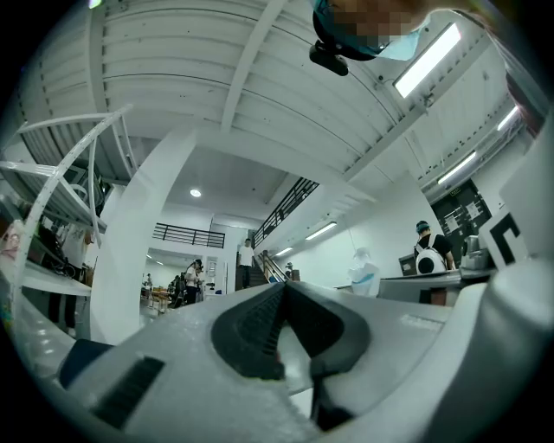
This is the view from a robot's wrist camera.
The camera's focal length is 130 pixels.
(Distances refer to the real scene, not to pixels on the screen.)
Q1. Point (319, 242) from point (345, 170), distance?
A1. Around 8.2 ft.

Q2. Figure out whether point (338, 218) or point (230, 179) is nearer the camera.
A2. Point (338, 218), by the look of it.

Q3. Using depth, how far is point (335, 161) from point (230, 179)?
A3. I'd say 15.0 ft.

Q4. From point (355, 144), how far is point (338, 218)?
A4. About 7.4 ft.

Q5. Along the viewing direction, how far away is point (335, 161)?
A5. About 6.2 ft.

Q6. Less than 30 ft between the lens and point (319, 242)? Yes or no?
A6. Yes.

